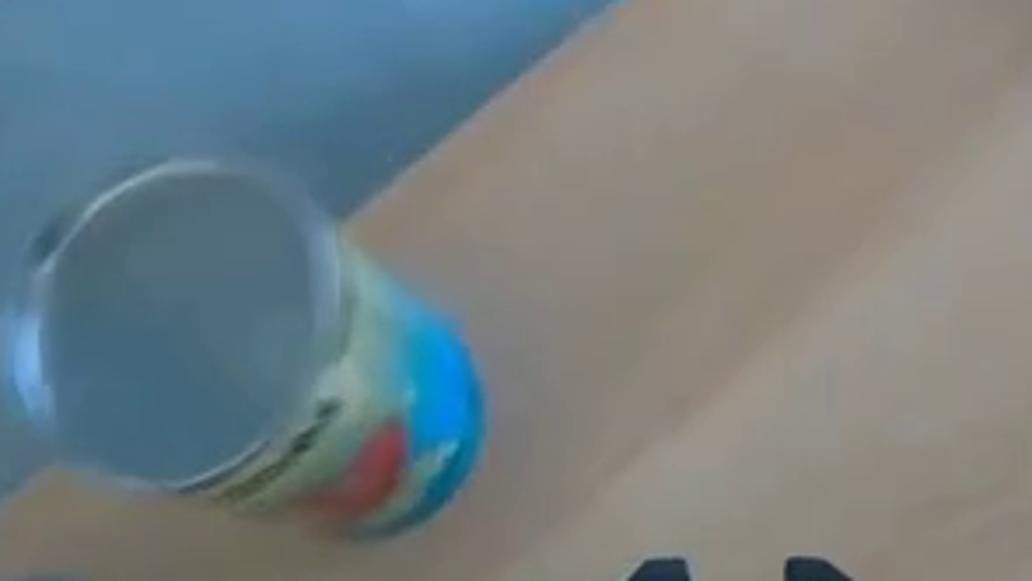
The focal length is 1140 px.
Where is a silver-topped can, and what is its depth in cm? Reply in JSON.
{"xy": [239, 376], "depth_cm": 21.0}
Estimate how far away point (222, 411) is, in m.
0.209
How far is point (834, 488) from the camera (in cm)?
28.1
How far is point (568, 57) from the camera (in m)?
0.315
